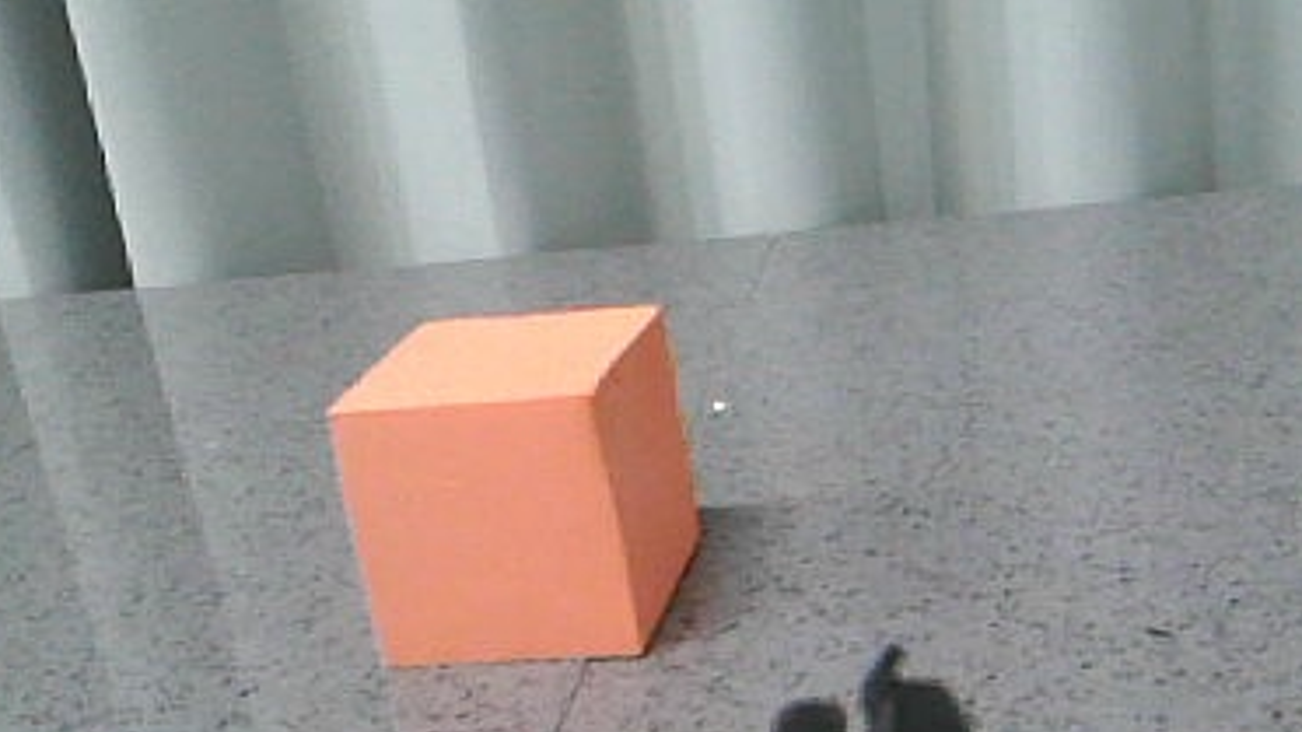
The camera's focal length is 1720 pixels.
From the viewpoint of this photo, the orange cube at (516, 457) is 37 cm away.
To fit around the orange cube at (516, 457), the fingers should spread 8 cm.
